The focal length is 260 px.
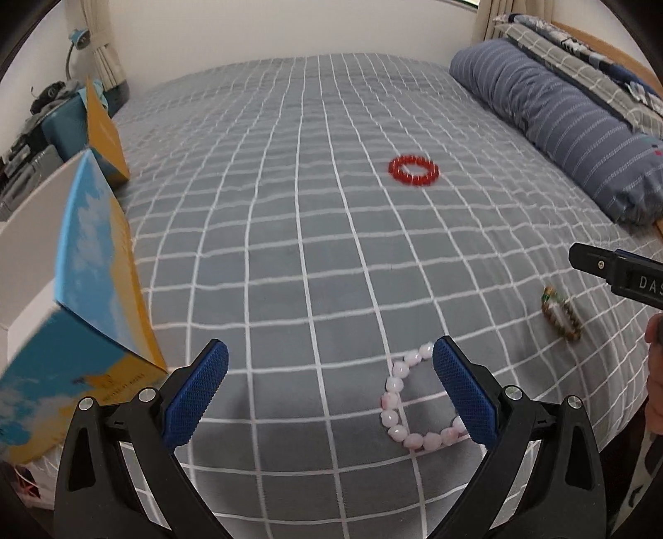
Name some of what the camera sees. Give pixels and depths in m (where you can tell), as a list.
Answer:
- grey checked bedspread [290, 248]: 0.220 m
- open blue-and-yellow box [88, 266]
- striped blue pillow [571, 120]
- pink bracelet [398, 409]
- red bracelet [414, 170]

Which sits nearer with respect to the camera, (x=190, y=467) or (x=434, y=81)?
(x=190, y=467)

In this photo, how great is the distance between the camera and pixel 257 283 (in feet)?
0.661

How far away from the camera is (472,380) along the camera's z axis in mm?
72

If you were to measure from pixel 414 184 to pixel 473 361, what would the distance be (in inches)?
8.42

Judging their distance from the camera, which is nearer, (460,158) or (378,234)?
(378,234)

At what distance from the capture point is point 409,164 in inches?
12.62

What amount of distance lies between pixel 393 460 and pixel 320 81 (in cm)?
87.8

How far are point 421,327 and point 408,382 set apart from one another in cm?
4.2

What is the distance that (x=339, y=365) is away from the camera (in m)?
0.165

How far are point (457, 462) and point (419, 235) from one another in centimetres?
19.7

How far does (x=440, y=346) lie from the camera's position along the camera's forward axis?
0.335 feet

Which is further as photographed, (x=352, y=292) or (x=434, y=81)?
(x=434, y=81)

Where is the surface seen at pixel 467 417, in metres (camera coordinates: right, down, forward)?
(0.048, 0.051, 0.069)

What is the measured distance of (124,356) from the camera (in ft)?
0.368

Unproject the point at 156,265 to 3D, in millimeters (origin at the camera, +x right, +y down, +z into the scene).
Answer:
(-170, -7, 208)

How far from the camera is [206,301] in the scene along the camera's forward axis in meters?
0.191

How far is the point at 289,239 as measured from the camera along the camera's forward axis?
226 millimetres
